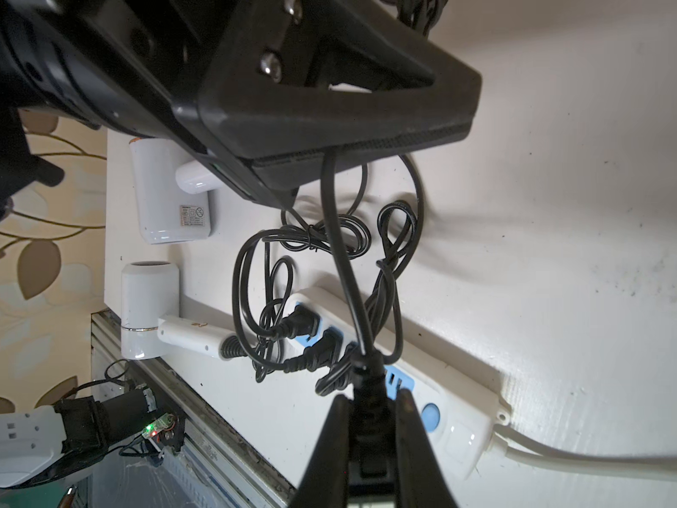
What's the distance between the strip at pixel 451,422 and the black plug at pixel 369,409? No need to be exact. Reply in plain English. From the strip at pixel 451,422 to the black plug at pixel 369,409 it is 129 millimeters.
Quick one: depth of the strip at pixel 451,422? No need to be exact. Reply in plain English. The camera sees the strip at pixel 451,422 at a depth of 183 millimeters.
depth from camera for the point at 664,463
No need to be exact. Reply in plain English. The estimated depth of the point at 664,463 from the camera is 139 millimeters.
